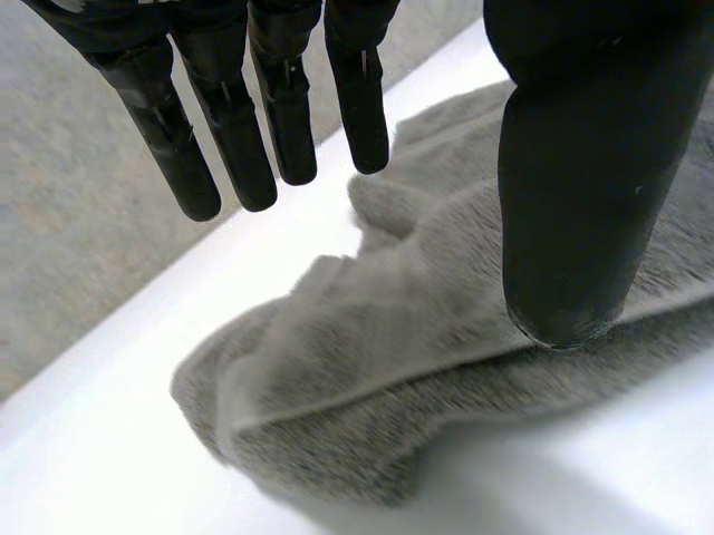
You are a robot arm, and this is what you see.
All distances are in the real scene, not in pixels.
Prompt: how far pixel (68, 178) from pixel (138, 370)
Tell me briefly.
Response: Pixel (68, 178) and pixel (138, 370) are 0.290 meters apart.

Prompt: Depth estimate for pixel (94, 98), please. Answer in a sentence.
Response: The estimated depth of pixel (94, 98) from the camera is 0.555 meters.

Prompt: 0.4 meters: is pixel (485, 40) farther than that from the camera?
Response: yes

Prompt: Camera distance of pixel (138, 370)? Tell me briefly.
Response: The depth at pixel (138, 370) is 0.446 meters.

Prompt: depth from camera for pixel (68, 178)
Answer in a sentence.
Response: In this image, the depth of pixel (68, 178) is roughly 0.560 meters.

